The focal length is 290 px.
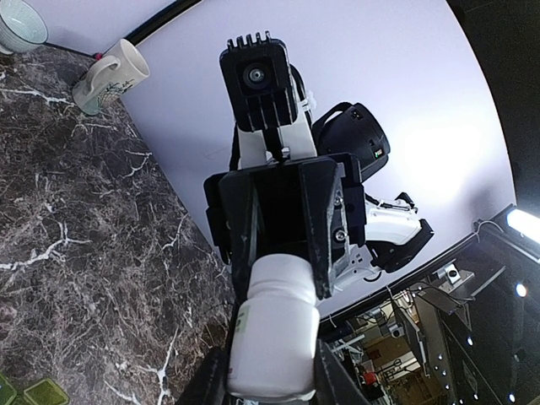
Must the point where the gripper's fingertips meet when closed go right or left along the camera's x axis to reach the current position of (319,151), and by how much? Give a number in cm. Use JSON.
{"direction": "right", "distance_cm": 4.6}

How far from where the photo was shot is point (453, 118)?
0.68m

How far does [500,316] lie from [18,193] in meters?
4.79

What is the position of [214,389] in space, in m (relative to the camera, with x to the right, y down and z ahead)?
(-0.014, 0.052, 0.070)

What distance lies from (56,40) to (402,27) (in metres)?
0.85

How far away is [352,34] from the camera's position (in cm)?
63.9

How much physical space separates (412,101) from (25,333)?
0.89 meters

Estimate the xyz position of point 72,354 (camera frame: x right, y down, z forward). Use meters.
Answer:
(-0.200, 0.158, 0.230)

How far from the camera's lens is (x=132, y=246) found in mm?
434

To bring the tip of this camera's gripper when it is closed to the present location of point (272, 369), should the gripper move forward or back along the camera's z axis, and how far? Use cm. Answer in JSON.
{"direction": "back", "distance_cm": 1.8}

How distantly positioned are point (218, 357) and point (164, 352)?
0.35m

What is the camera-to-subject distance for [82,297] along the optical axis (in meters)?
0.29

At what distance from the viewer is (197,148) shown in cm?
73.5

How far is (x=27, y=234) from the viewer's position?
0.821 feet

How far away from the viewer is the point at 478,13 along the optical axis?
1365mm

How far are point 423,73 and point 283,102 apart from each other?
72.0 centimetres

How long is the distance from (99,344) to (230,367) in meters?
0.28

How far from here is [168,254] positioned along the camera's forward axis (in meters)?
0.52

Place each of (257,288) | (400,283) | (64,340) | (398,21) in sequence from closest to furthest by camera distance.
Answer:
1. (257,288)
2. (64,340)
3. (398,21)
4. (400,283)

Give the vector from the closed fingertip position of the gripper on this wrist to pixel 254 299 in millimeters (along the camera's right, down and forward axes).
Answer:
(-5, -21, 3)

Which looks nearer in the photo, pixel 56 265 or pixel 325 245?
pixel 325 245

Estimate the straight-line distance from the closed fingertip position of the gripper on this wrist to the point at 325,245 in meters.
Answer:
0.05

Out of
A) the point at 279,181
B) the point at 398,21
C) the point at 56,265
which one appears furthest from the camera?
the point at 398,21

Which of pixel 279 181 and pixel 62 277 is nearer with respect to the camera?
pixel 279 181

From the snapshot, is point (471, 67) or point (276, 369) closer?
point (276, 369)

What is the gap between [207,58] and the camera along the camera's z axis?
679 mm

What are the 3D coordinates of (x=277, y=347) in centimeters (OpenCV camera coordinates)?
(0.4, 4.3, 8.0)
